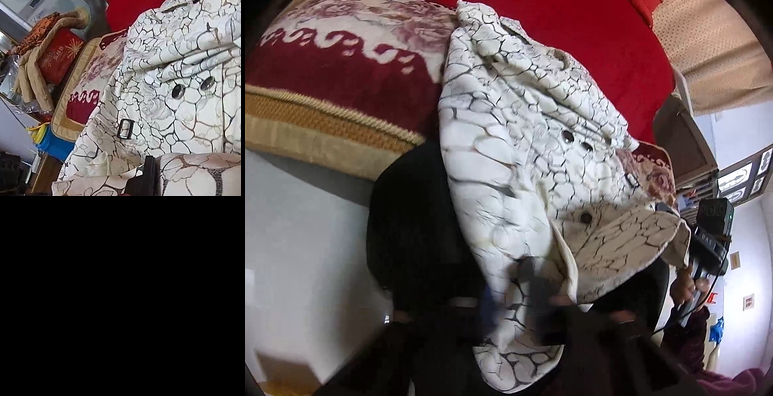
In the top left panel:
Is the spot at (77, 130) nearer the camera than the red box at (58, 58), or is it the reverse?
the spot at (77, 130)

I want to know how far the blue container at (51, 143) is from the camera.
~105.6 centimetres

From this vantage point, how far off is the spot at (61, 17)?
~103.4 centimetres

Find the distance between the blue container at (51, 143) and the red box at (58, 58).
~47.6 centimetres

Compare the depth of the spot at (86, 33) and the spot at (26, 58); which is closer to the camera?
the spot at (26, 58)

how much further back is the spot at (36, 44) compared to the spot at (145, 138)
~64.6 centimetres

